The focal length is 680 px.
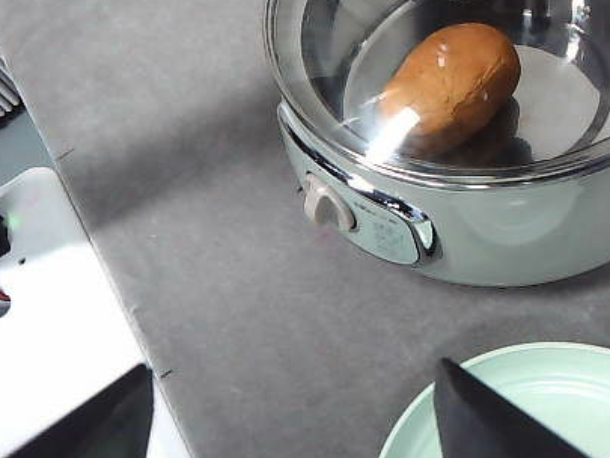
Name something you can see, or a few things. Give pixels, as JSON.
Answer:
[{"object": "glass lid", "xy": [520, 29]}]

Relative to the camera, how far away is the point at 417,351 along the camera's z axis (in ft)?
1.372

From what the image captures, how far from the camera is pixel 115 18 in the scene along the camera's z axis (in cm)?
62.7

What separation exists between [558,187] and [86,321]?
33.6 cm

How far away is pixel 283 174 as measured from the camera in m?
0.502

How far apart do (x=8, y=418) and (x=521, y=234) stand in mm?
360

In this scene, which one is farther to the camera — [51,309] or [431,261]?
[51,309]

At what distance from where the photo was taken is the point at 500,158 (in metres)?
0.423

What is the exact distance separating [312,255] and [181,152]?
14.7cm

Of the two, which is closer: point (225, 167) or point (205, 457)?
point (205, 457)

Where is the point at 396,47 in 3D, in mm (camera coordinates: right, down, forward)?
(63, -125, 469)

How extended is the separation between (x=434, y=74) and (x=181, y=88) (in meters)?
0.259

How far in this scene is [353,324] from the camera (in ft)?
1.433

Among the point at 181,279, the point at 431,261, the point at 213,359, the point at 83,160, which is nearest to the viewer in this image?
the point at 431,261

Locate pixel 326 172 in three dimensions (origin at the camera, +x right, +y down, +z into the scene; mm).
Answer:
(11, -30, 357)

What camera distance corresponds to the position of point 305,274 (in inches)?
18.15

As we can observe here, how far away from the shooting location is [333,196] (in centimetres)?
36.3

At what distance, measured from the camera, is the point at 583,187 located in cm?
30.7
